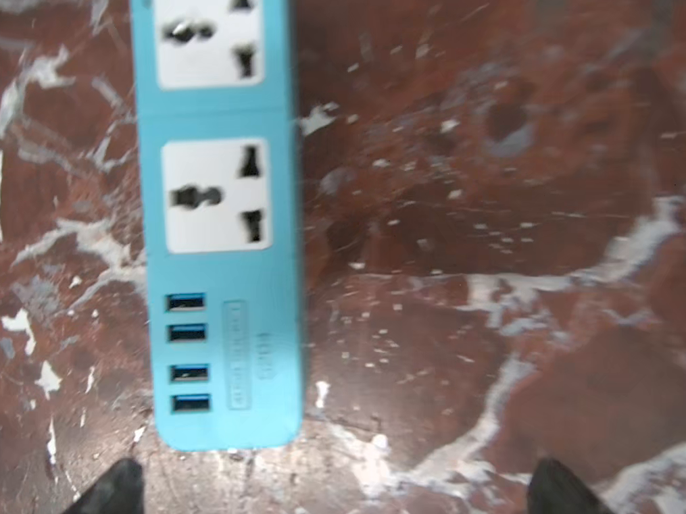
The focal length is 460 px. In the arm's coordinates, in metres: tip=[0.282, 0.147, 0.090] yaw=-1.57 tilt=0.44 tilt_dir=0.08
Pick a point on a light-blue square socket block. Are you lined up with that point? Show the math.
Light-blue square socket block: pixel (228, 373)
Spot straight below the gripper: (334, 349)
Error right in the picture ≈ -0.034 m
Error up in the picture ≈ 0.001 m
Picture right, in the arm's axes = (cos(yaw), sin(yaw)) = (cos(-1.57), sin(-1.57)) = (0.001, -1.000)
Picture up, in the arm's axes = (-sin(yaw), cos(yaw)) = (1.000, 0.001)
Move = error right * picture right + error up * picture up = -0.034 * (0.001, -1.000) + 0.001 * (1.000, 0.001) = (0.001, 0.034) m
New position = tip + move = (0.282, 0.147) + (0.001, 0.034) = (0.283, 0.181) m
Distance to move = sqrt(0.001^2 + 0.034^2) = 0.034 m
Lined up (within 0.02 m)? 0.034 >= 0.02, so no
